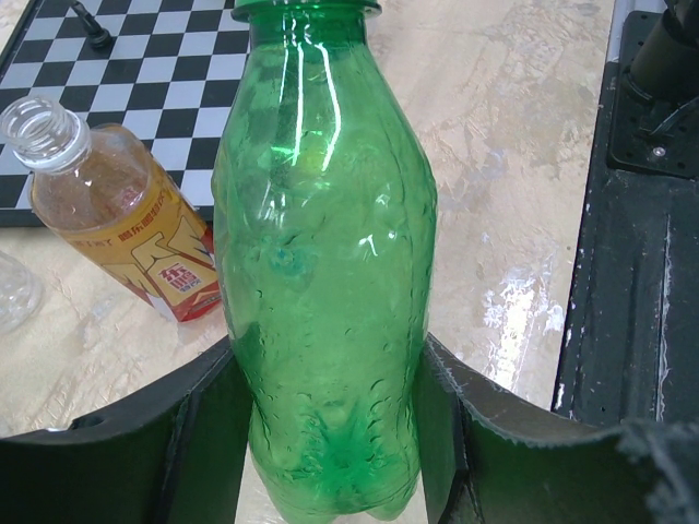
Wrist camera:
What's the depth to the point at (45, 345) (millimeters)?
327 millimeters

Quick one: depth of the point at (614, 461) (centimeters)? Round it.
4 centimeters

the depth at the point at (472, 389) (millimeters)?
90 millimeters

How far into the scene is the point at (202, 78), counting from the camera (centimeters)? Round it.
41 centimeters

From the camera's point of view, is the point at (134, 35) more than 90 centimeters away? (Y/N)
N

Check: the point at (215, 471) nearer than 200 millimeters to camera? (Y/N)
Y

